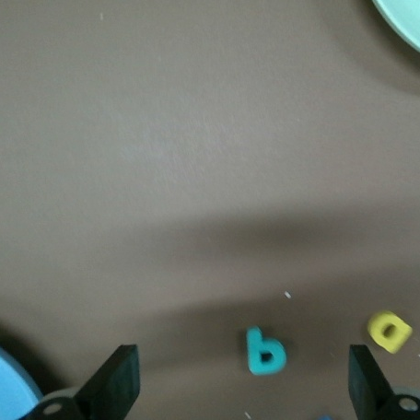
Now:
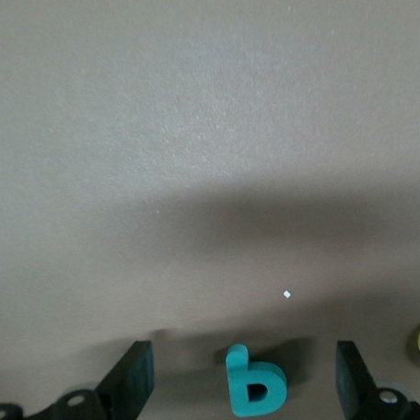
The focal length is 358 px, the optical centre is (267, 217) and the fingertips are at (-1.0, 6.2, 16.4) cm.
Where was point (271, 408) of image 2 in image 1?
[275, 369]
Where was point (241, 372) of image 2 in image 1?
[256, 344]
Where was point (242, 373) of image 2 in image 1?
[257, 344]
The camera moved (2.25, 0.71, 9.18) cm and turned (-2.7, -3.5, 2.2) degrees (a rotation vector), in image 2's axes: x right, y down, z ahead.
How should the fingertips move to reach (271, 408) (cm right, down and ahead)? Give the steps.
In image 1: (275, 369)
Lens distortion: small
Without the rotation = (275, 369) rotated by (2.7, 3.5, -2.2) degrees = (302, 349)
Parallax in y = 349 - 408 = -59 px
Pixels from centre = 349 - 217 = 132 px
Depth = (focal length * move down - pixels from centre * move ahead) / parallax = (358 * 0.71 - 132 * 9.18) / (-59) = (254.18 - 1211.76) / (-59) = -957.58 / (-59) = 16.2 cm
Right of the camera = (x - centre x) * depth / focal length = (271 - 267) * 16.2 / 358 = 0.2 cm
Down from the camera = (y - centre y) * depth / focal length = (408 - 217) * 16.2 / 358 = 8.6 cm
Offset = (right, down, depth) - fingertips = (0.2, 8.6, 16.2) - (-1.0, 6.2, 16.4) = (1.2, 2.4, -0.2) cm
Is that point where the fingertips would close? no
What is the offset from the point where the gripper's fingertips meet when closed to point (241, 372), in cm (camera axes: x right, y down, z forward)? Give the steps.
In image 1: (256, 344)
Lens distortion: small
Without the rotation = (256, 344) rotated by (2.7, 3.5, -2.2) degrees = (282, 325)
Parallax in y = 325 - 372 = -47 px
Pixels from centre = 325 - 217 = 108 px
Depth = (focal length * move down - pixels from centre * move ahead) / parallax = (358 * 0.71 - 108 * 9.18) / (-47) = (254.18 - 991.44) / (-47) = -737.26 / (-47) = 15.7 cm
Right of the camera = (x - centre x) * depth / focal length = (241 - 267) * 15.7 / 358 = -1.1 cm
Down from the camera = (y - centre y) * depth / focal length = (372 - 217) * 15.7 / 358 = 6.8 cm
Offset = (right, down, depth) - fingertips = (-1.1, 6.8, 15.7) - (-1.0, 6.2, 16.4) = (-0.1, 0.6, -0.7) cm
Is that point where the fingertips would close? yes
